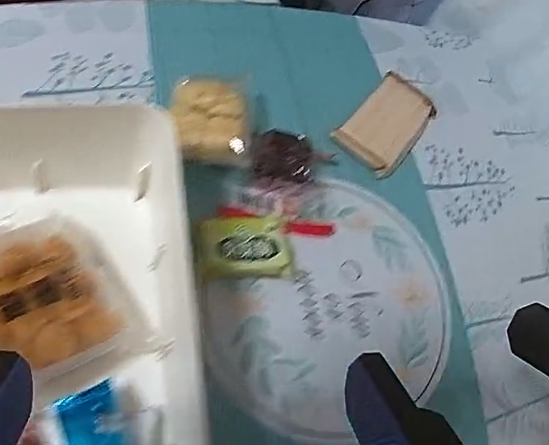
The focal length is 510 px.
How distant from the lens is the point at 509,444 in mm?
357

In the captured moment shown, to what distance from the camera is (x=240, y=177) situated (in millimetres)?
378

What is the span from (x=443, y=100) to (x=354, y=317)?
0.277 m

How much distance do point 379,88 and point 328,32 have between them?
3.44 inches

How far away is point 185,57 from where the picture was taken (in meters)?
0.420

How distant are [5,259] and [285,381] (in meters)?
0.192

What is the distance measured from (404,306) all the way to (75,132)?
26.7 centimetres

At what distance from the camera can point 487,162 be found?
49.0 centimetres

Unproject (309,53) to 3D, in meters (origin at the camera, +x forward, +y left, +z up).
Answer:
(0.472, -0.038, 0.163)

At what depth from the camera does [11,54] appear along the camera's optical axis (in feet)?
1.201

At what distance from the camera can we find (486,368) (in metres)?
0.379

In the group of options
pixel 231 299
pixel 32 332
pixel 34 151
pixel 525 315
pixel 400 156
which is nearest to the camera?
pixel 525 315

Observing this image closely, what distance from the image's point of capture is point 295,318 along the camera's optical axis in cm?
34.4

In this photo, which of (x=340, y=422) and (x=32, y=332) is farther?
(x=340, y=422)

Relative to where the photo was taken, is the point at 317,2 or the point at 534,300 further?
the point at 317,2

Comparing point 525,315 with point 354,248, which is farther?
point 354,248

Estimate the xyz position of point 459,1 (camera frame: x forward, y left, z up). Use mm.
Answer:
(589, -253, 285)

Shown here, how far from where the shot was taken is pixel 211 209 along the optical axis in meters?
0.359

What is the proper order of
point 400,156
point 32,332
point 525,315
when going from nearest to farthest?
point 525,315, point 32,332, point 400,156

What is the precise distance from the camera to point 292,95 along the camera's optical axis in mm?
438

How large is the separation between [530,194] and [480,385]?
22.7 centimetres

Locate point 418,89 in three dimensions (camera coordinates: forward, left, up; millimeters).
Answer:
(482, -148, 131)

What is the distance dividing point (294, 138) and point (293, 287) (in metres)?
0.115
